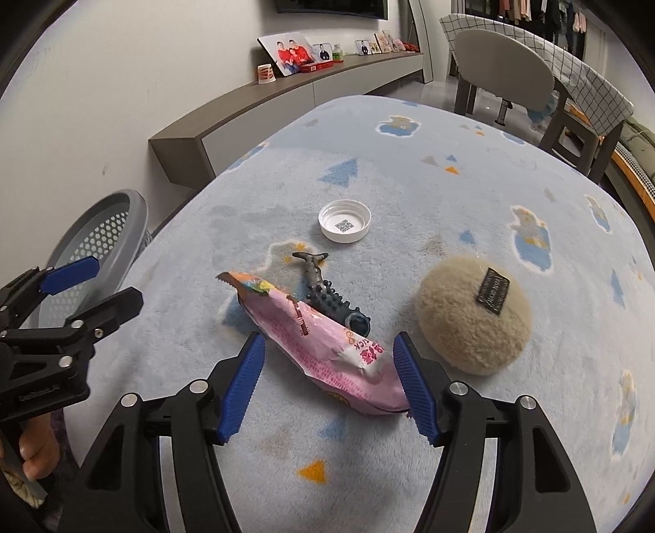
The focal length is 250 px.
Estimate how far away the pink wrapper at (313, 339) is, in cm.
12.9
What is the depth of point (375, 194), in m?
0.217
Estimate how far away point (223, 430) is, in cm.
6.1
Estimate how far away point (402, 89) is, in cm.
178.3
